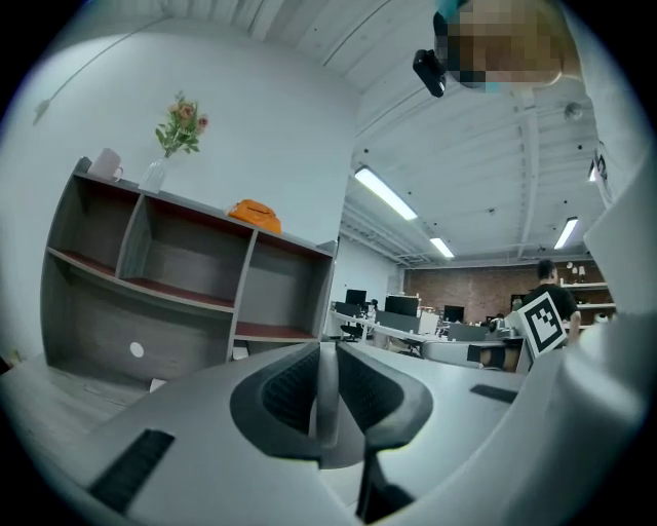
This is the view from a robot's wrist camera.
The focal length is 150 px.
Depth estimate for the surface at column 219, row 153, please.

~41.2 centimetres

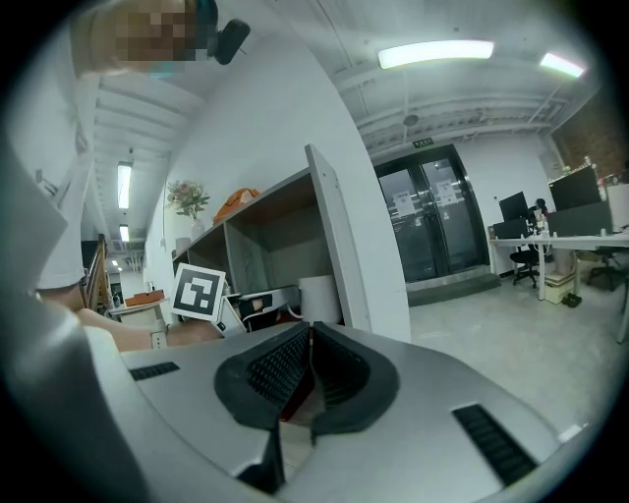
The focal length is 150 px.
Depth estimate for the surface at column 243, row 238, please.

~37.0 centimetres

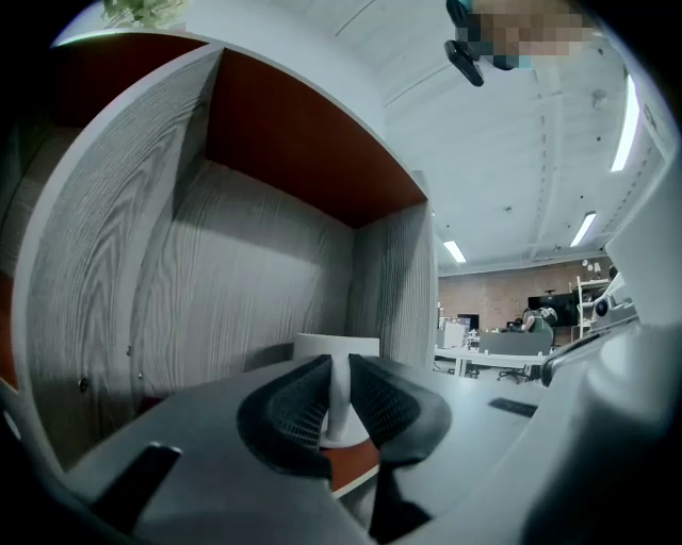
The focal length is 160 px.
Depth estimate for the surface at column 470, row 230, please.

~281.9 centimetres

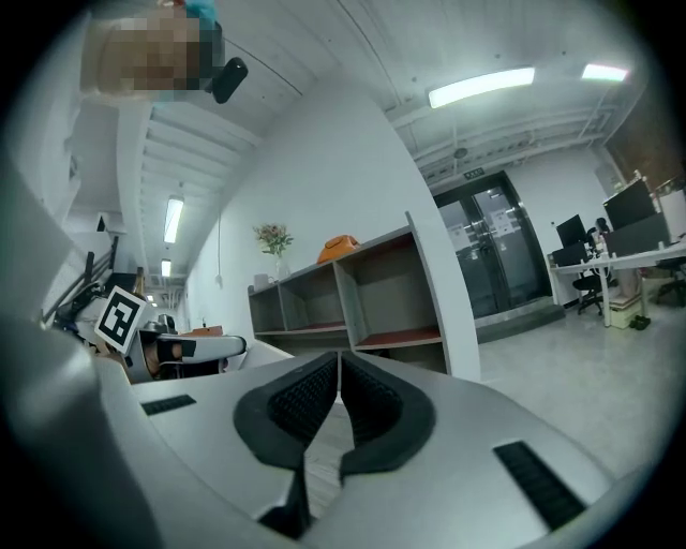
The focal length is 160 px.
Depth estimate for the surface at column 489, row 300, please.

~231.0 centimetres

